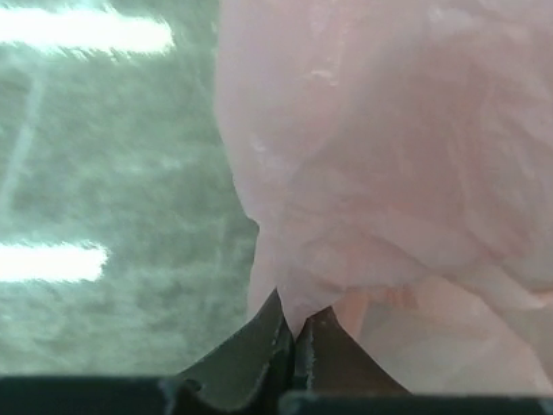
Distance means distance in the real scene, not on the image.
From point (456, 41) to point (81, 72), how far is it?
0.416 feet

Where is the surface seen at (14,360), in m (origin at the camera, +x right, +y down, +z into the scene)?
(-0.095, 0.056, 0.199)

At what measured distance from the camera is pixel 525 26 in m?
0.17

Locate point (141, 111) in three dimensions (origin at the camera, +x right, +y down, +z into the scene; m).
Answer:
(-0.047, -0.033, 0.191)

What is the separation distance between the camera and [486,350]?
0.22 meters

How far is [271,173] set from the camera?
7.67 inches

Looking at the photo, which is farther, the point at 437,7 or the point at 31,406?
the point at 437,7

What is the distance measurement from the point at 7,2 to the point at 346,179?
4.89 inches

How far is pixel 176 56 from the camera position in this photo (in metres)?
0.19

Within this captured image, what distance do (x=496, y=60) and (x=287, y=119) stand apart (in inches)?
2.95

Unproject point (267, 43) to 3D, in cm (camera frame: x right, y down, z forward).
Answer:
(-0.3, -5.8, 19.0)

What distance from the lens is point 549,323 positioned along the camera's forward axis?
22.3cm

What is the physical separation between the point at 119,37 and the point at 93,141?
3.6cm

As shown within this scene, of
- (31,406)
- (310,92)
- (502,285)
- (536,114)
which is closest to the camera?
(31,406)

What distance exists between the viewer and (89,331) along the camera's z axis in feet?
0.66

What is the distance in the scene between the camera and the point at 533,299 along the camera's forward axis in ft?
0.72

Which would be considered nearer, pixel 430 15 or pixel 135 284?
pixel 430 15

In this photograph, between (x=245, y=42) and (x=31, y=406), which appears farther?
(x=245, y=42)

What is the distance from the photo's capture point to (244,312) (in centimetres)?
20.9

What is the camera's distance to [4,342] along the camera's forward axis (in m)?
0.20

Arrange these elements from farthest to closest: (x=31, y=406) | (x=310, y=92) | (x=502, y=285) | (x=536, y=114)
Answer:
(x=502, y=285), (x=310, y=92), (x=536, y=114), (x=31, y=406)

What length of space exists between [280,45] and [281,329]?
0.12m
